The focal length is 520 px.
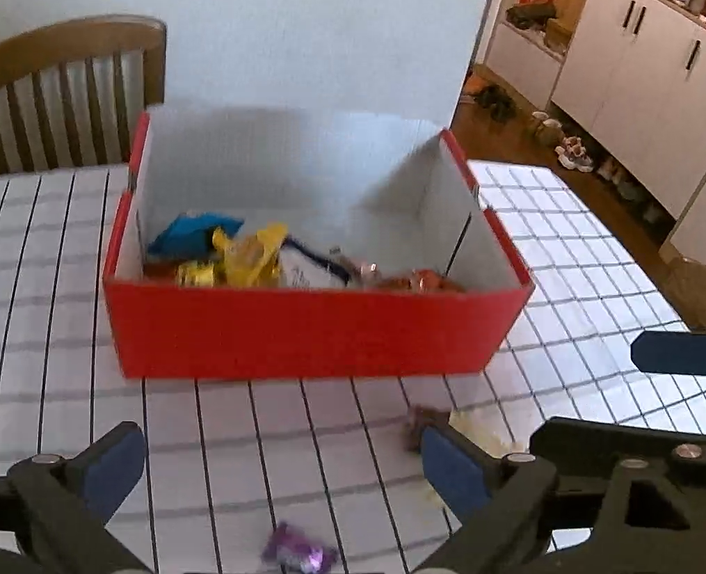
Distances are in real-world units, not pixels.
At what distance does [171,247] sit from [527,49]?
280.2 cm

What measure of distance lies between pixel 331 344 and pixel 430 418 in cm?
8.6

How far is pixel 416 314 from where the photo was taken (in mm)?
329

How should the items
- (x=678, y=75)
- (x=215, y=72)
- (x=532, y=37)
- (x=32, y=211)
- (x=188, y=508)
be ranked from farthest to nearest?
(x=532, y=37) → (x=678, y=75) → (x=215, y=72) → (x=32, y=211) → (x=188, y=508)

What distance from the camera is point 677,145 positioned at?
184.8 centimetres

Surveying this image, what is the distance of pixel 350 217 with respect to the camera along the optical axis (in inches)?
20.52

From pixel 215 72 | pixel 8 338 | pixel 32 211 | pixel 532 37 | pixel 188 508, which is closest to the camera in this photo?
pixel 188 508

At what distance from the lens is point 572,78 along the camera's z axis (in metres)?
2.332

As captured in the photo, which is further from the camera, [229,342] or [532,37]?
[532,37]

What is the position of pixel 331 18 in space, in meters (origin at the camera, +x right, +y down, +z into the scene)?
(-0.034, -0.619, 1.089)

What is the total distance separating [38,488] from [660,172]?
7.973ft

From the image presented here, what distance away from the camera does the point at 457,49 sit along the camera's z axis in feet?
4.126

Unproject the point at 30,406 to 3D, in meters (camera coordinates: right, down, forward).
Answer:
(-0.225, 0.084, 0.310)

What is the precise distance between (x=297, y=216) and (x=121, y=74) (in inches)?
25.01

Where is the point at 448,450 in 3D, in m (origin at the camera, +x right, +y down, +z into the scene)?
(0.024, 0.040, 0.123)

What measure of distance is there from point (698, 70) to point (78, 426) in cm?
232.1

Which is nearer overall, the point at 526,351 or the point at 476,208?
the point at 476,208

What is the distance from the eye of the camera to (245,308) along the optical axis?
299 mm

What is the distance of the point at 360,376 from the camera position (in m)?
0.387

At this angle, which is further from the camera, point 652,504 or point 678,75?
point 678,75

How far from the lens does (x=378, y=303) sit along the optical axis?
31.3 centimetres

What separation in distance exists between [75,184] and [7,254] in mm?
116

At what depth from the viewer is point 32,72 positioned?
723 mm
